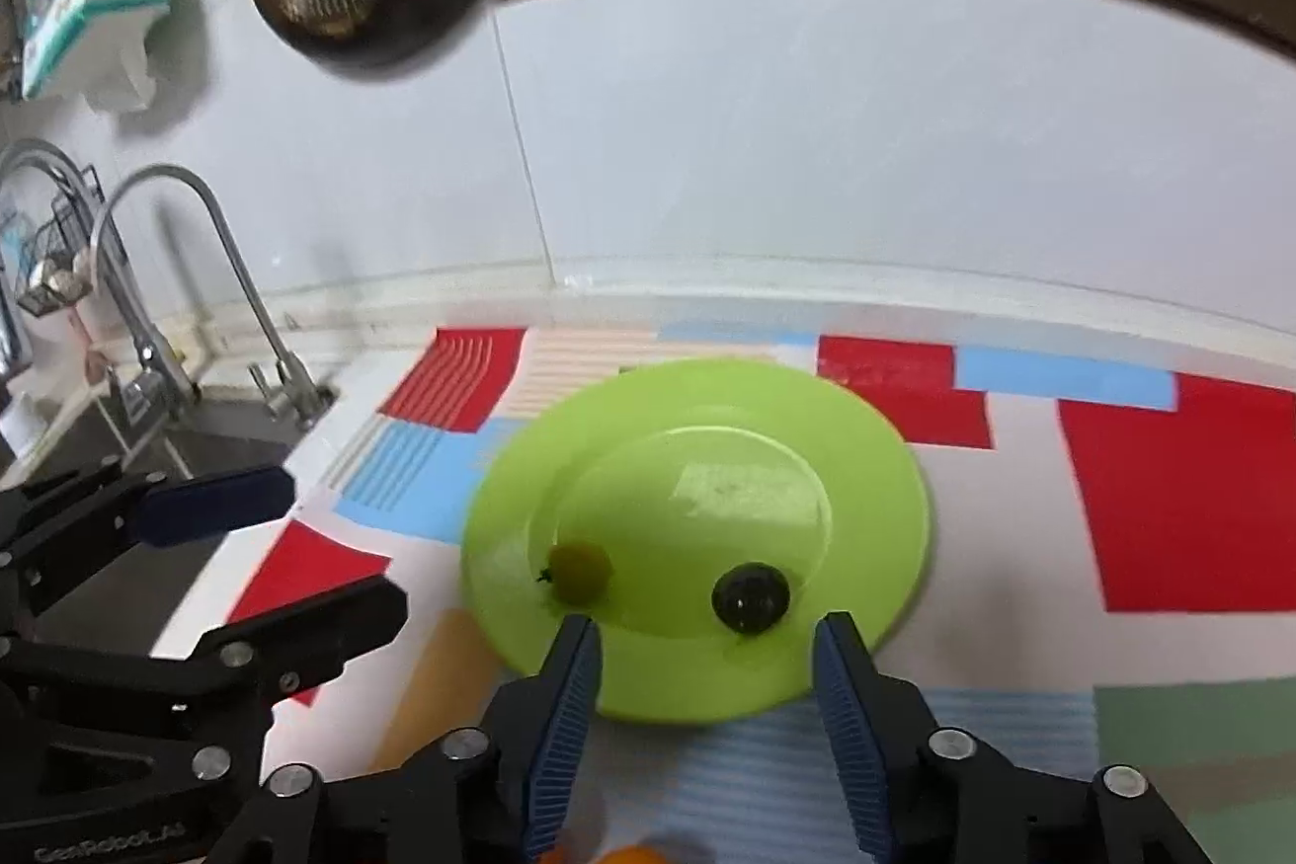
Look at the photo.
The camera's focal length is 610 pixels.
[request] Is this statement false or true: the olive-yellow fruit at (580, 572) is larger than the lime-green plate at (698, 458) in real life?
[reply] False.
[request] Suppose two grippers wait at opposite side edges of the image. Which one, right or left, has the shorter reach to the curved tap?
[reply] Left.
[request] If the curved tap swapped spots with whatever lies at the centre of the frame, would the centre item head left or right?
[reply] Left.
[request] If the camera may only move in a straight line, which of the black fruit at (750, 596) or the curved tap is the shorter trip to bump?
[reply] The black fruit.
[request] Is `depth(the black fruit at (750, 596)) - depth(the curved tap)` negative or positive?
[reply] Negative.
[request] Placing ten identical items end to end, which would make the shorter row: ten of the lime-green plate at (698, 458) or the olive-yellow fruit at (580, 572)?
[reply] The olive-yellow fruit.
